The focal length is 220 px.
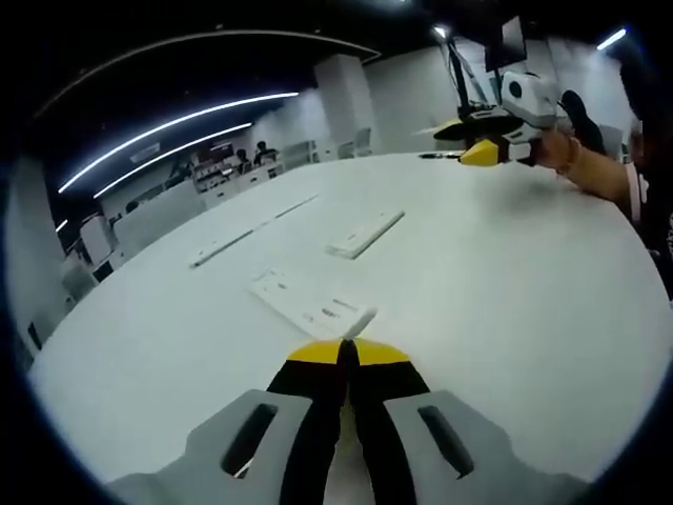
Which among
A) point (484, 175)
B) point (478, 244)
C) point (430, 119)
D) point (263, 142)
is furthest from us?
point (263, 142)

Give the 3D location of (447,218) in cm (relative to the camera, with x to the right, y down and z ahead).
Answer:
(11.9, -3.3, 24.0)

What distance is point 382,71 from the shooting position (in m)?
3.61

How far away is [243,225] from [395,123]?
4565 millimetres

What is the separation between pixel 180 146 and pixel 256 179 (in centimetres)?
298.0

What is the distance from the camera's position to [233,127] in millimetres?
4403

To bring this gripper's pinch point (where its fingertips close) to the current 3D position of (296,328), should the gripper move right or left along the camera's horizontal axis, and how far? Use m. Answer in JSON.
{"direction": "left", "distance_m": 0.033}

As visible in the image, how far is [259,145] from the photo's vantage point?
4.86 metres

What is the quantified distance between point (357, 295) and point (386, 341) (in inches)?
1.99

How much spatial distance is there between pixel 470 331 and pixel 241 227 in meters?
0.43

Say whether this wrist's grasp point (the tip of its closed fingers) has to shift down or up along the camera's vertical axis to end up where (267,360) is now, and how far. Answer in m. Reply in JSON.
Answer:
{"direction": "down", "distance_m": 0.023}

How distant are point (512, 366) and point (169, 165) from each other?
5.58 m

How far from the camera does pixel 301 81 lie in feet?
13.82

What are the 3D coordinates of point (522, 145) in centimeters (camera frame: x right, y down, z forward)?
(22.6, -13.0, 19.5)

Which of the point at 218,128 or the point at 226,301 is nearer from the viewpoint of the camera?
the point at 226,301

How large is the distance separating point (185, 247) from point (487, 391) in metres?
0.58

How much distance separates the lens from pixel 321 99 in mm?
4203

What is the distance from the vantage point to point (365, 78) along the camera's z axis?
3917 millimetres

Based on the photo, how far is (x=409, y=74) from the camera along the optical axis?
3.34m

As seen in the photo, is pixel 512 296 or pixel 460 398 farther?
pixel 512 296

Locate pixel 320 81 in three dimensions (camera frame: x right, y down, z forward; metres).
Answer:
(-0.587, -3.743, 3.987)

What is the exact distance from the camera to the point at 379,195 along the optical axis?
1.225 ft

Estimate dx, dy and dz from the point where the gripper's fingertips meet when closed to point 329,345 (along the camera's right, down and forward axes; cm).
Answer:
(-0.5, -0.3, -2.6)

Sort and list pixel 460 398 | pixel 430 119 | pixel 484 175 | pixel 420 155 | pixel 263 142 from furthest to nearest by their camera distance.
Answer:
pixel 263 142, pixel 430 119, pixel 420 155, pixel 484 175, pixel 460 398

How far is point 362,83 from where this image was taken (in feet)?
12.82

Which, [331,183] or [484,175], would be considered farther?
[331,183]

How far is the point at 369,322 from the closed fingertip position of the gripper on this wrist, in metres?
0.02
